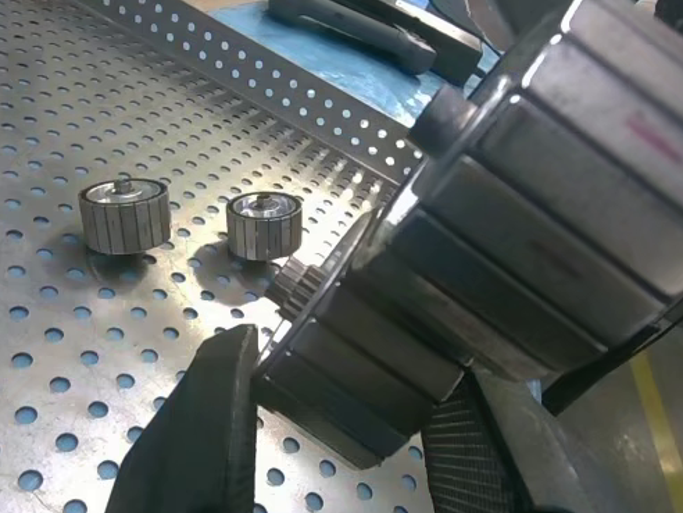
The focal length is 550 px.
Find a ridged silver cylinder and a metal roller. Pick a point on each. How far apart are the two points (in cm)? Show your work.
Ridged silver cylinder: pixel (264, 220), depth ≈ 22.9 cm
Metal roller: pixel (125, 212), depth ≈ 20.0 cm
Difference across the image ≈ 5.0 cm
Depth difference = 22.9 - 20.0 = 2.9 cm
Total distance = √(difference across the image² + depth difference²) = √(5.0² + 2.9²) = 5.8 cm
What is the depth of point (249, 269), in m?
0.249
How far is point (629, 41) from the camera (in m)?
0.054
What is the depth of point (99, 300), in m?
0.201
